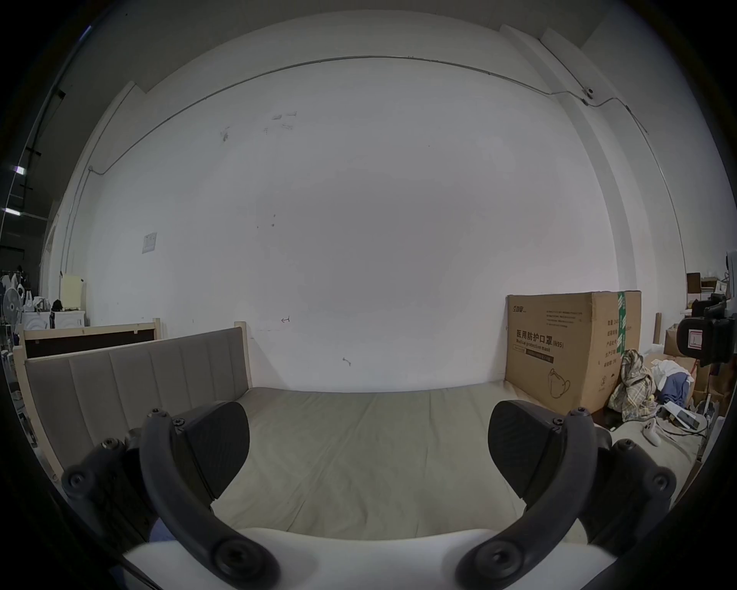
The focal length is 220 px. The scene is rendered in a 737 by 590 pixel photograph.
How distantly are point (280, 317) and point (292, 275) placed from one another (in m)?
0.241

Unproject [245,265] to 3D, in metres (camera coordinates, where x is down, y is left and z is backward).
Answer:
(-0.181, 0.729, -1.147)

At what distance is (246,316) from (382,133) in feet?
4.636

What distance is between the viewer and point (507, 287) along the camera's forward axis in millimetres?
1097

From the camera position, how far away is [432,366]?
110.1 centimetres

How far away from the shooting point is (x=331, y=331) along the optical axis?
44.23 inches

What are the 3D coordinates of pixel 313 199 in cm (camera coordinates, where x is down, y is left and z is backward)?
(-55.4, 31.8, -114.4)

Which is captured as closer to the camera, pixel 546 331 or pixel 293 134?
pixel 546 331

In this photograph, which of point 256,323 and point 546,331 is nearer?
point 546,331

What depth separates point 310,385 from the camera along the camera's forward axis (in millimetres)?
1118

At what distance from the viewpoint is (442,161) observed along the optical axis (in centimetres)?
112.4

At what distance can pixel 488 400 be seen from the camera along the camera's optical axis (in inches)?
33.21

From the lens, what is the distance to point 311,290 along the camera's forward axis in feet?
3.714

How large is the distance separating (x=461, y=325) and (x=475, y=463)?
0.749 meters

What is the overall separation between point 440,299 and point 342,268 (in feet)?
1.777

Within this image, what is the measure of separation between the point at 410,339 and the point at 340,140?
1.276m

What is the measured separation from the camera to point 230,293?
1.145 m

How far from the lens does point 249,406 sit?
84.1 centimetres

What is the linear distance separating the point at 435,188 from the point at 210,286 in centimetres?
149.8

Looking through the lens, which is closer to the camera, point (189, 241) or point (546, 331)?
point (546, 331)

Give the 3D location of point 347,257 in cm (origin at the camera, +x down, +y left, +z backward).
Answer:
(-20.0, 11.2, -112.9)
